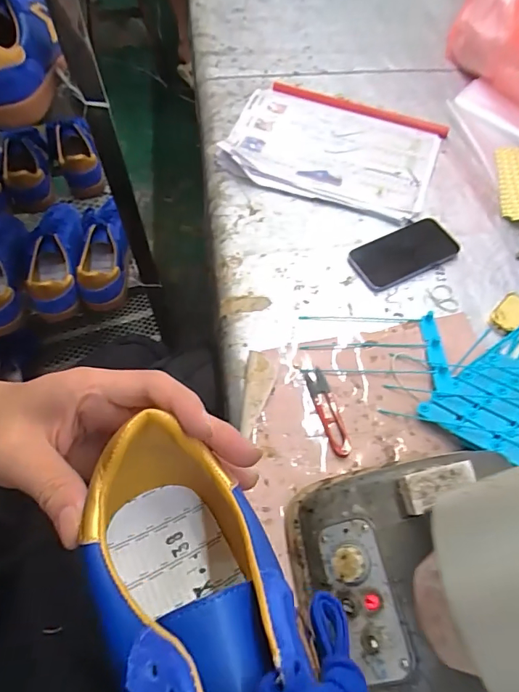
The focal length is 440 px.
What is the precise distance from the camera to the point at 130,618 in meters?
0.17

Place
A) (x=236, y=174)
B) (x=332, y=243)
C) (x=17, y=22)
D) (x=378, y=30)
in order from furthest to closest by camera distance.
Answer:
(x=378, y=30) > (x=236, y=174) > (x=332, y=243) > (x=17, y=22)

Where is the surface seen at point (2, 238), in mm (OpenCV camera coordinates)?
(-450, -189, 788)

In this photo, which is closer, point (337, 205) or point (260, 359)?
point (260, 359)

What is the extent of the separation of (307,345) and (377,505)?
0.20 metres

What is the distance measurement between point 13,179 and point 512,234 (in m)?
0.87

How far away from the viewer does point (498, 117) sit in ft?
2.50

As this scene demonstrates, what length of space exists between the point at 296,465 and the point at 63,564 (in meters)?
0.23

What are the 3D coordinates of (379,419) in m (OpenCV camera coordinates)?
(0.131, 0.079, 0.481)

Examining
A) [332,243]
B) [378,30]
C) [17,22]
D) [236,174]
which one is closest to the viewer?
[17,22]

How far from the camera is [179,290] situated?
4.617 ft

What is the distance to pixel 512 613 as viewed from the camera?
101 millimetres

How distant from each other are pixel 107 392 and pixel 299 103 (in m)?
0.70

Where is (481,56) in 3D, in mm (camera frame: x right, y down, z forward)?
(391, -509, 752)

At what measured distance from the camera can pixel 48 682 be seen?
36.1 cm

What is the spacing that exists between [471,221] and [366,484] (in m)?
0.44

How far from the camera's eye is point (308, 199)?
642 mm

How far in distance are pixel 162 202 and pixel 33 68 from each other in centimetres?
128.8

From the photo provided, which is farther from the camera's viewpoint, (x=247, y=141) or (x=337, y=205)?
(x=247, y=141)

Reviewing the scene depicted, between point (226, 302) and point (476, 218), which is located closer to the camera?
point (226, 302)

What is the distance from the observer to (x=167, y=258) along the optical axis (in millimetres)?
1465

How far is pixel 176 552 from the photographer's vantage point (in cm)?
24.4

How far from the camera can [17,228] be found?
828mm
